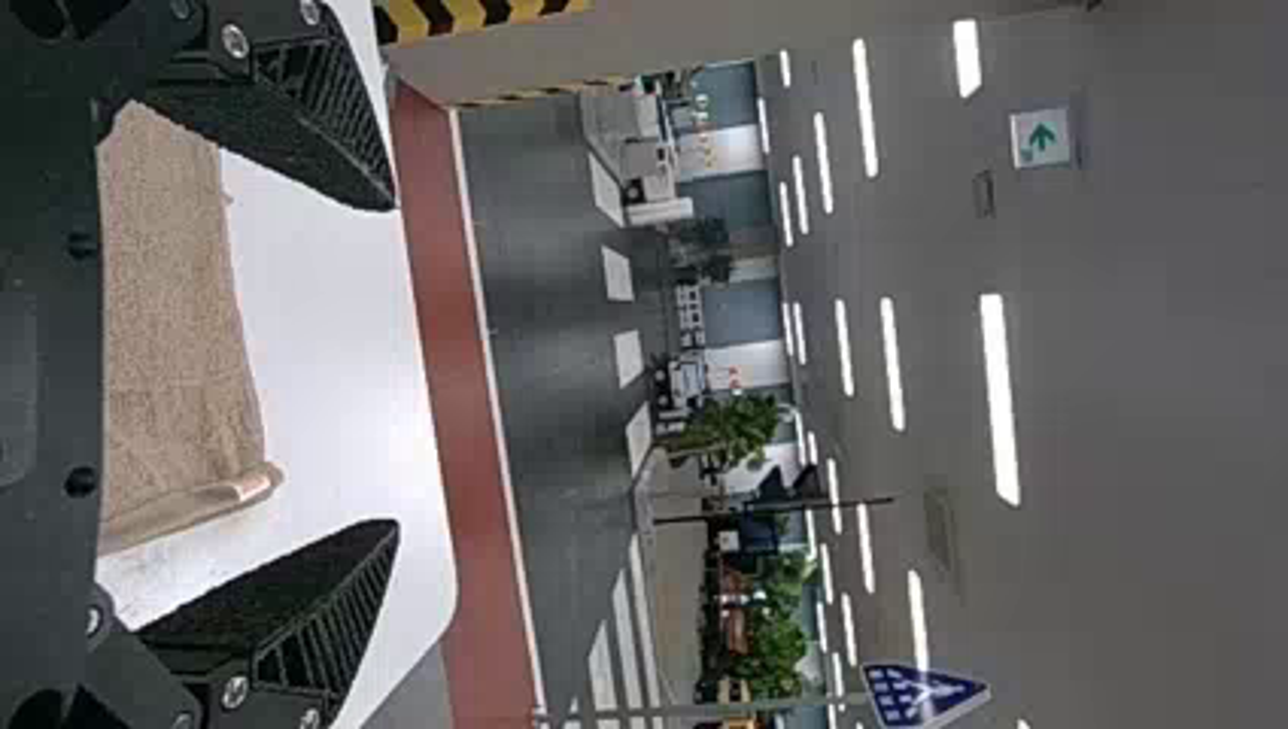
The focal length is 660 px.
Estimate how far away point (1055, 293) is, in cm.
315.5
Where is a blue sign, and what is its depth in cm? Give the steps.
Position in the image: (931, 691)
Edge pixels: (873, 697), (988, 697)
Span in the image = 988 − 873 = 115 px
True span ≈ 45.8 cm
Depth = focal length × true span / span in the image = 660 × 45.8 / 115 = 262.9 cm
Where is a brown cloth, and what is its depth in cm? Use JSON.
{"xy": [189, 469], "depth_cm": 32.8}
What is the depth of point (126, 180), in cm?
30.2
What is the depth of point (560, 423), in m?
4.468
